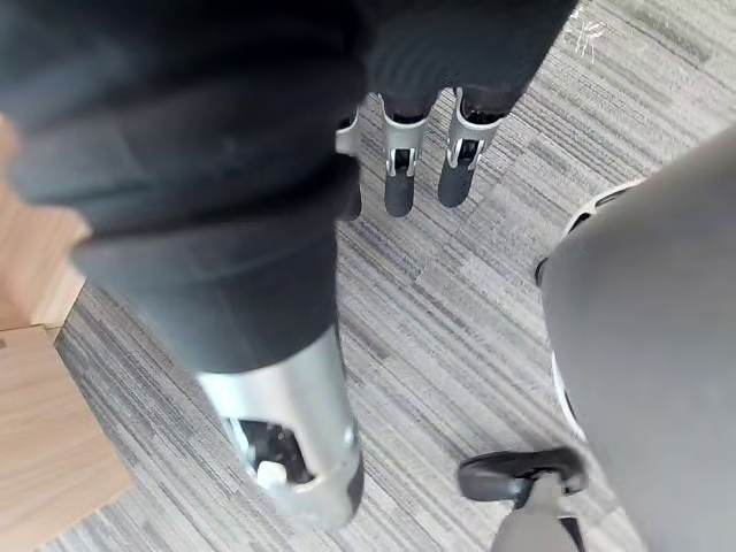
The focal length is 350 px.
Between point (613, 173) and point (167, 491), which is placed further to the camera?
point (167, 491)

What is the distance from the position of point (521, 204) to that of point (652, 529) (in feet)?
1.607

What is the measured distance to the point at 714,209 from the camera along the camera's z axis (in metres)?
0.090

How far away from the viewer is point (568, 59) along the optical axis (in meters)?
0.498

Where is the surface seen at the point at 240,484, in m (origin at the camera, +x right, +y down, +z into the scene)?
(-0.252, 0.416, 0.736)

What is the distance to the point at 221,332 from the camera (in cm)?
5.7

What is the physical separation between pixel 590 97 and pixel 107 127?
62.9 cm

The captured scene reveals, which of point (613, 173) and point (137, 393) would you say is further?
point (137, 393)

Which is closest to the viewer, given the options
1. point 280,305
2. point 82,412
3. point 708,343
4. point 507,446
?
point 280,305

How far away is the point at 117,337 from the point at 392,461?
2.257ft

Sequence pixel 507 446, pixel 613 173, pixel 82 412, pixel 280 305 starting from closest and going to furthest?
pixel 280 305 → pixel 613 173 → pixel 507 446 → pixel 82 412

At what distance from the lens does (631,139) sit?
1.577 feet

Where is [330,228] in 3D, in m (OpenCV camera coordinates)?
(-0.005, -0.010, 0.058)

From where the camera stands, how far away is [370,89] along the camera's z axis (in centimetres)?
6.5

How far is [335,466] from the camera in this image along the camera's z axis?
0.078 metres

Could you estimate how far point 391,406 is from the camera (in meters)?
0.619

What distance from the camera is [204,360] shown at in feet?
0.200

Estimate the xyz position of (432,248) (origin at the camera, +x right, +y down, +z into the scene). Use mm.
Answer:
(121, -66, 575)

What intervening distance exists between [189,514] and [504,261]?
2.840ft

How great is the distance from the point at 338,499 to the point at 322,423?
27mm

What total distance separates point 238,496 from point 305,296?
2.787 ft

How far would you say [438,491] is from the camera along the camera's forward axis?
60.6cm

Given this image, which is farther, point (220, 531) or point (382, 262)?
point (220, 531)
